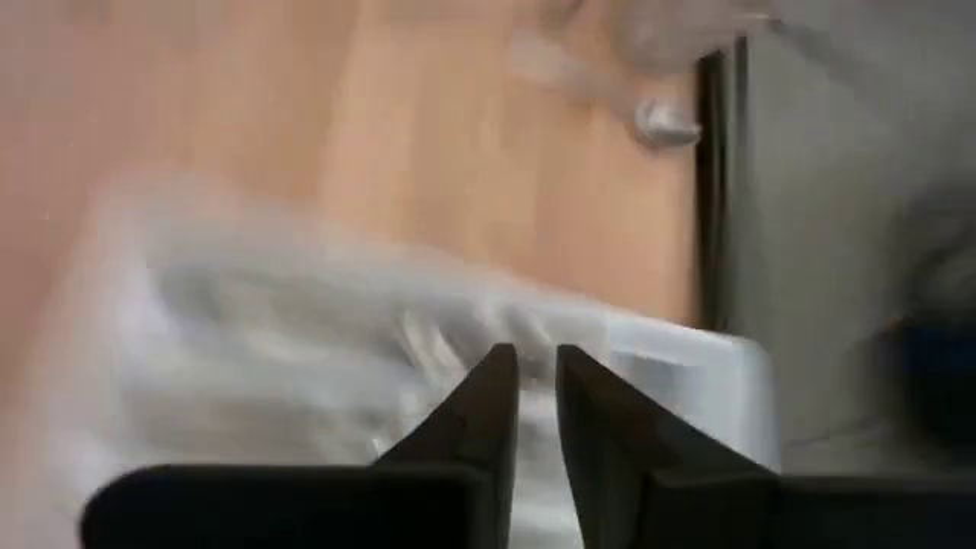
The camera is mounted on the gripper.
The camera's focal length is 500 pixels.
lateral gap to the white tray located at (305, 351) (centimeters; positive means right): -10.3
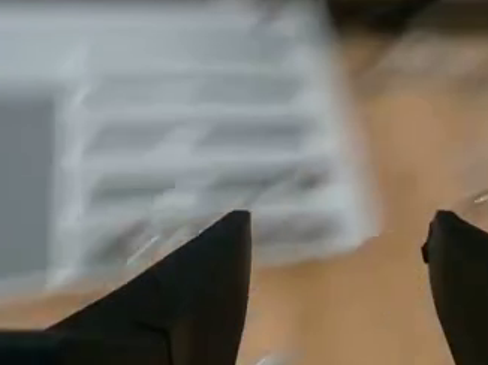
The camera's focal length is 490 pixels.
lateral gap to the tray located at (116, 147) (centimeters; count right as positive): -18.6
